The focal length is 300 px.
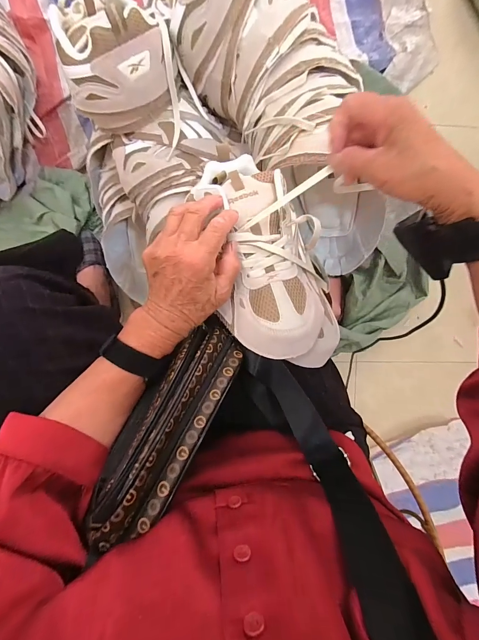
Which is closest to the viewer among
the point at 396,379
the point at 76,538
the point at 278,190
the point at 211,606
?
the point at 211,606

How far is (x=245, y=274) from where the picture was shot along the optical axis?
319 millimetres

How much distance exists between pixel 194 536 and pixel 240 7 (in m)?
0.54

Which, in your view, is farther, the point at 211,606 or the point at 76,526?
the point at 76,526

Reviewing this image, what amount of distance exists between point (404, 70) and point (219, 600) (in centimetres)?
103.1

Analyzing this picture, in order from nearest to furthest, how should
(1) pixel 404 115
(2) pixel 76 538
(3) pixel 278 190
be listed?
(1) pixel 404 115, (2) pixel 76 538, (3) pixel 278 190

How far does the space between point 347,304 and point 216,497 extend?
545 mm

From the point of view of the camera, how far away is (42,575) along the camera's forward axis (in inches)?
8.24

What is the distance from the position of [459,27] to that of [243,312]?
105.5 centimetres

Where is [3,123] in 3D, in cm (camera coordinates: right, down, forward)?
(-46.2, -38.4, 58.7)

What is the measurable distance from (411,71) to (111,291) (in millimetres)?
898

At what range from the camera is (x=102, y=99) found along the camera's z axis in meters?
0.36

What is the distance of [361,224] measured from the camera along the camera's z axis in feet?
1.51

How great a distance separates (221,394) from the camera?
0.926 feet

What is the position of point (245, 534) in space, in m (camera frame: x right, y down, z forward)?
(0.004, 0.158, 0.221)

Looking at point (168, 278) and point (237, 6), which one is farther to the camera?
point (237, 6)

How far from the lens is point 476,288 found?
27.1 cm

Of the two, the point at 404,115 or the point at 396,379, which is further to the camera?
the point at 396,379

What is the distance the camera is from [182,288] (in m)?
0.28

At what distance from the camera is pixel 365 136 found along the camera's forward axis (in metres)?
0.28

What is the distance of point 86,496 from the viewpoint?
270mm

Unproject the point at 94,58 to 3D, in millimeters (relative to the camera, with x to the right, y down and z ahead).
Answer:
(-162, -290, 334)

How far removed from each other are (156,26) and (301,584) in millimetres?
543
